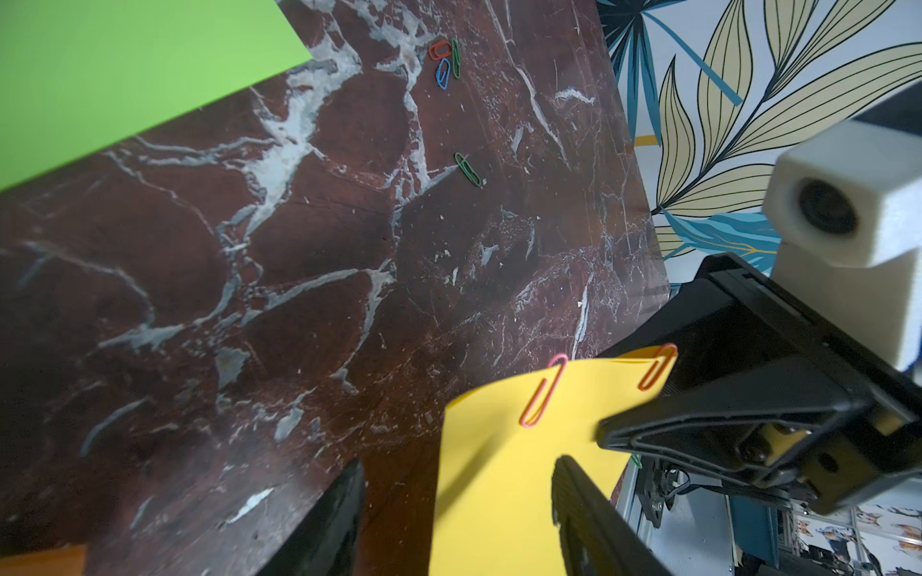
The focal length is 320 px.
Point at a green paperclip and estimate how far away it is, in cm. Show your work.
Position in the image: (475, 178)
Edges: (455, 153), (480, 186)
Size in the image = sqrt((480 - 455)^2 + (186 - 153)^2) = 41 px
True size: about 2.8 cm
Distance from the camera = focal length * true size / size in the image = 320 * 2.8 / 41 = 21.9 cm
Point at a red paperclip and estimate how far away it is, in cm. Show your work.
Position in the image: (673, 351)
Edges: (638, 388), (674, 344)
Size in the image = sqrt((674 - 638)^2 + (388 - 344)^2) = 57 px
True size: about 2.3 cm
Distance from the camera = focal length * true size / size in the image = 320 * 2.3 / 57 = 12.9 cm
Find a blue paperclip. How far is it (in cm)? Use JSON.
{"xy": [440, 75], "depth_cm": 22.2}
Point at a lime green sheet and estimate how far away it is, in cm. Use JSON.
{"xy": [107, 66], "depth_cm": 10.6}
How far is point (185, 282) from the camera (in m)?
0.114
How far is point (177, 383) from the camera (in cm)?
11.0
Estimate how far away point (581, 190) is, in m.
0.373
